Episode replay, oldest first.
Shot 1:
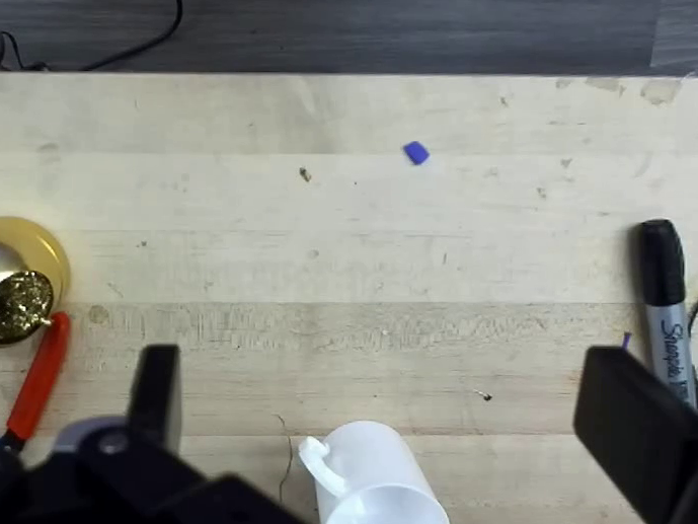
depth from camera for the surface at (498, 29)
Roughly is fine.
1.42 m
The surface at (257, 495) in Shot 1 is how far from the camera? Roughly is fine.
0.09 m
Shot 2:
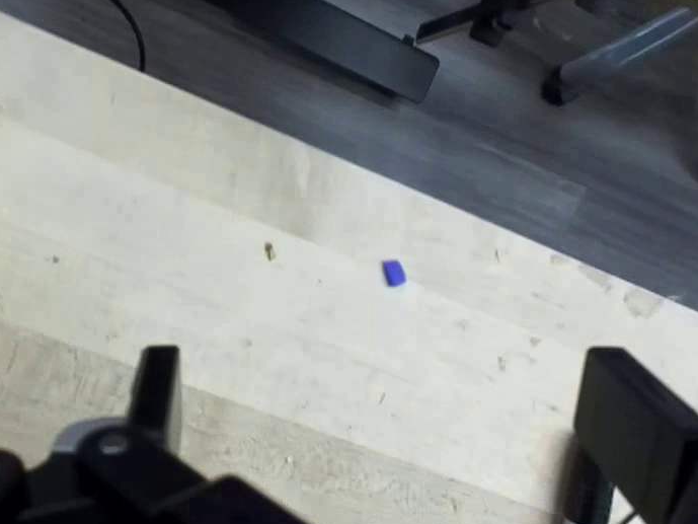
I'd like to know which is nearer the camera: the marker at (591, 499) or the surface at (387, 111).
the marker at (591, 499)
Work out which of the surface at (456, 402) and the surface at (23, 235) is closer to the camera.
the surface at (23, 235)
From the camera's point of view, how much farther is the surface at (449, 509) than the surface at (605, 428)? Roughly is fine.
0.26 m
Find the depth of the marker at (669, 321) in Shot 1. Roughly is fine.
0.48 m
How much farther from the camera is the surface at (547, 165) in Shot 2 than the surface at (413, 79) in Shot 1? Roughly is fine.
1.03 m
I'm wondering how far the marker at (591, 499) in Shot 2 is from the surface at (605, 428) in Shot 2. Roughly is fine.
0.29 m
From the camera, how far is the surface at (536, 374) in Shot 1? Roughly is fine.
0.50 m
